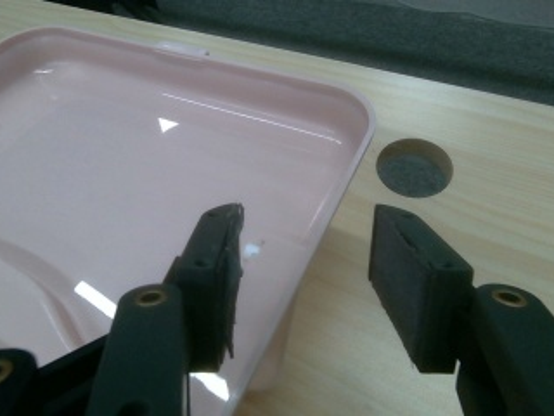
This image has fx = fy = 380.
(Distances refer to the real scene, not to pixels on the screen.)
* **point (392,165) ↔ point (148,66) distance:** 17.2cm
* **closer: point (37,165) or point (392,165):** point (37,165)
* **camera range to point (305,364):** 20.5cm
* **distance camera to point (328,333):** 21.2cm
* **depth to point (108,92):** 21.1cm
